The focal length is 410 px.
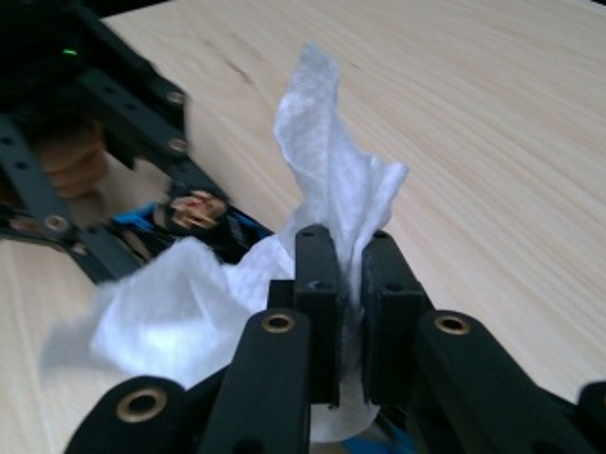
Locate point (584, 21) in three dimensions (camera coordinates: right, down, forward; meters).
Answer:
(0.248, -0.181, 0.362)

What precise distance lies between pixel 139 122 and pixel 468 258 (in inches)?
6.32

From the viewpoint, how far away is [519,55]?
32.7cm

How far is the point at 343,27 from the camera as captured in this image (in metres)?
0.376

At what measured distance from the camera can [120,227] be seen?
159 millimetres

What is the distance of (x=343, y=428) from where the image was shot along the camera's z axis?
0.292 feet

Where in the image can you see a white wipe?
(324, 199)

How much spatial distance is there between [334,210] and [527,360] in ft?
0.404

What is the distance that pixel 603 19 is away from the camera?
363mm

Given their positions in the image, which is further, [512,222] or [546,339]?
[512,222]

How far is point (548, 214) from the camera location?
21.7 centimetres

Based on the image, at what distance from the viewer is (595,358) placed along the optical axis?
0.166m

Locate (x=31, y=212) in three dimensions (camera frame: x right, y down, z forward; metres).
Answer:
(-0.089, -0.005, 0.133)

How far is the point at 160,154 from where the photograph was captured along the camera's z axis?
16.4cm

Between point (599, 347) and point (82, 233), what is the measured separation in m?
0.204

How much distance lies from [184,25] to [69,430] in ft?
1.191

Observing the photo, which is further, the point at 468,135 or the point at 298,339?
the point at 468,135

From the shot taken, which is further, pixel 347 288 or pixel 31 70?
pixel 31 70
